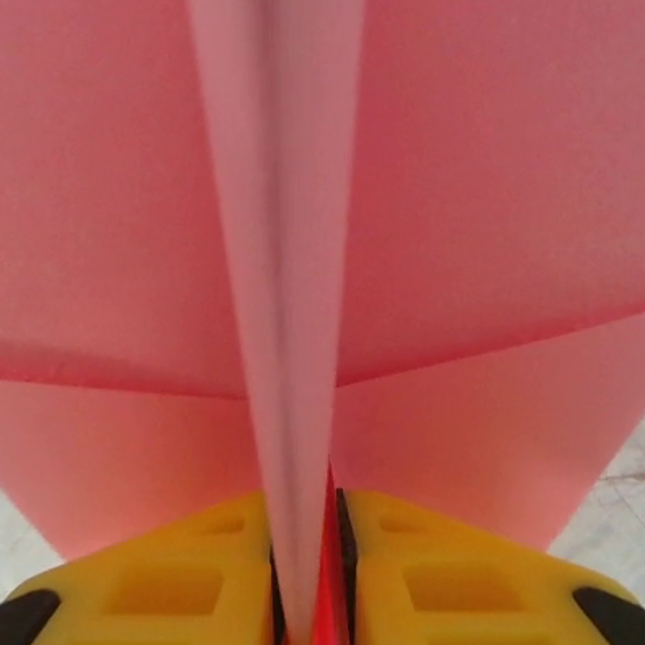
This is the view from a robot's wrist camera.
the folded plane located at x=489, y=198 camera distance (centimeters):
9
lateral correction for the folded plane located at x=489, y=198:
right
